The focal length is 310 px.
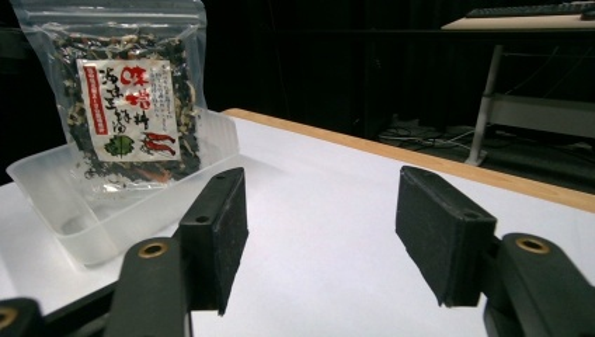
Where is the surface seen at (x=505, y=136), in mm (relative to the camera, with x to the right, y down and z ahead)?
(1304, -204, 1878)

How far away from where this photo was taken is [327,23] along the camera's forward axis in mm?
1515

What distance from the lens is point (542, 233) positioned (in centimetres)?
29.9

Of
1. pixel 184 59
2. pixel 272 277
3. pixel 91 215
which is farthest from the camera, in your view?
pixel 91 215

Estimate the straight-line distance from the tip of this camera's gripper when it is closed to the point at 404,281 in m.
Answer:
0.200

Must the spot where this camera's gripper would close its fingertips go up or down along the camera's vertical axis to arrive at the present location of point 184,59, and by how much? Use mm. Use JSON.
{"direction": "up", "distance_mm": 137}

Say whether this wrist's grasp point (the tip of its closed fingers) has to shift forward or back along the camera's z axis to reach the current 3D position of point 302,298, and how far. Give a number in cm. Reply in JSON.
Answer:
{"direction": "forward", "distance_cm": 15.1}

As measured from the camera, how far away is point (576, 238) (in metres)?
0.291

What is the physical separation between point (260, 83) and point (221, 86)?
198mm

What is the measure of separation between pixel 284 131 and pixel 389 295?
1.279ft

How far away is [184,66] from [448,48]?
74.28 inches

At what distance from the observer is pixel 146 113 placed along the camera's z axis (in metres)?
0.360

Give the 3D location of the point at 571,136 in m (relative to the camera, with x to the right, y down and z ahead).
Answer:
(1.510, -0.180, 1.655)

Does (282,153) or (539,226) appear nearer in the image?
(539,226)

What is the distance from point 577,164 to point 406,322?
1894mm

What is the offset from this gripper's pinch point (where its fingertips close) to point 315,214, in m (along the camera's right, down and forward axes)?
(0.013, 0.044, 0.248)

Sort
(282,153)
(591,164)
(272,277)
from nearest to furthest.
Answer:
(272,277) < (282,153) < (591,164)

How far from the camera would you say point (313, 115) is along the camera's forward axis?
1.876 meters

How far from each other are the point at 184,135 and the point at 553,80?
6.188ft

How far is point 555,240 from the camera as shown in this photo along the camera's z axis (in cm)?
29.0

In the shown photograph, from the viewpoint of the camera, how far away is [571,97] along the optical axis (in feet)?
4.960

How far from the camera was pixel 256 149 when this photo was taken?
0.527 m

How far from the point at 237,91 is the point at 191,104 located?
1309 mm

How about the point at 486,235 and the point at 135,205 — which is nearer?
the point at 486,235

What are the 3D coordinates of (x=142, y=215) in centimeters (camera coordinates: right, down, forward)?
(-16.7, 5.0, 32.9)

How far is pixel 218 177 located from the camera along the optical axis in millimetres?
94

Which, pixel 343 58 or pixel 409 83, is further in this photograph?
pixel 409 83
